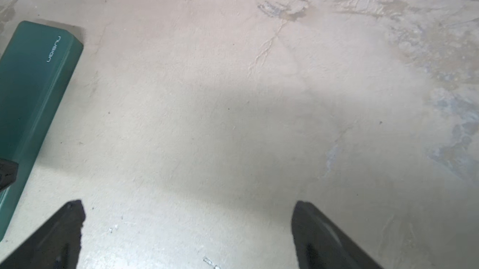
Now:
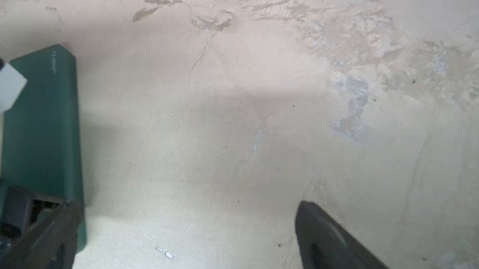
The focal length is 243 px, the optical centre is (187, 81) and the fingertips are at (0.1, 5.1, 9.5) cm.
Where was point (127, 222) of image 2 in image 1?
[173, 225]
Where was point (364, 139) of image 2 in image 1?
[471, 175]
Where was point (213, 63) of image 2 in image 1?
[282, 59]
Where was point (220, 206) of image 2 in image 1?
[281, 226]
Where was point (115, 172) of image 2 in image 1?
[162, 167]
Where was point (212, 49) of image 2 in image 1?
[282, 41]
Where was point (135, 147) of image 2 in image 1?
[185, 143]
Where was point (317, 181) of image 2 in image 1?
[405, 216]
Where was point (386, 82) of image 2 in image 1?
out of view
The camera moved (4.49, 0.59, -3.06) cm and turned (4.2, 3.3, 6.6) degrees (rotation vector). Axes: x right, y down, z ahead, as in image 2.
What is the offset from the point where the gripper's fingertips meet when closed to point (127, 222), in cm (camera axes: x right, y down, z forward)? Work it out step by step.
Same point in image 1: (173, 225)
Lens distortion: small
Without the rotation = (173, 225) rotated by (-4.2, -3.3, -6.6) degrees = (177, 252)
Parallax in x = 177 - 127 = 50 px
Pixels from centre = 177 - 187 = -10 px
Depth = (focal length · move right - pixels from centre · move ahead) / parallax = (243 · 4.49 - (-10) · (-3.06)) / 50 = (1091.07 - 30.6) / 50 = 1060.47 / 50 = 21.2 cm
Right of the camera ≈ -5.2 cm
Down from the camera ≈ 11.6 cm
Offset = (right, down, depth) - fingertips = (-5.2, 11.6, 21.2) - (0.1, 5.1, 9.5) = (-5.3, 6.5, 11.7) cm
Would the fingertips close on that exact spot? no
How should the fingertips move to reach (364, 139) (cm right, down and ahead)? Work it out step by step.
Same point in image 1: (471, 175)
Lens distortion: small
Without the rotation = (471, 175) rotated by (-4.2, -3.3, -6.6) degrees = (456, 158)
Parallax in x = 456 - 364 = 92 px
Pixels from centre = 456 - 187 = 269 px
Depth = (focal length · move right - pixels from centre · move ahead) / parallax = (243 · 4.49 - 269 · (-3.06)) / 92 = (1091.07 - (-823.14)) / 92 = 1914.21 / 92 = 20.8 cm
Right of the camera ≈ 15.3 cm
Down from the camera ≈ 4.7 cm
Offset = (right, down, depth) - fingertips = (15.3, 4.7, 20.8) - (0.1, 5.1, 9.5) = (15.2, -0.4, 11.3) cm
Would the fingertips close on that exact spot? no
